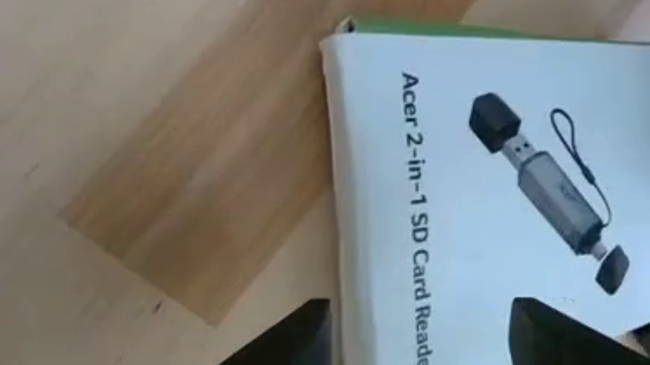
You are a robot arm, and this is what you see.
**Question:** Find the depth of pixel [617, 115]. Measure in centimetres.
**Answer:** 14.8

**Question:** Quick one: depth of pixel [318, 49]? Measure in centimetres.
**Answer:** 12.3

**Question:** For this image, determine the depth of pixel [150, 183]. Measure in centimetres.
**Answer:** 10.9

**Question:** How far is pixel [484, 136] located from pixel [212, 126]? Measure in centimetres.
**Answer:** 5.9

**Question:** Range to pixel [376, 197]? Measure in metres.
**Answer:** 0.116

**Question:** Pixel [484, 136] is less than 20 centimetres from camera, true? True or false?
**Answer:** true

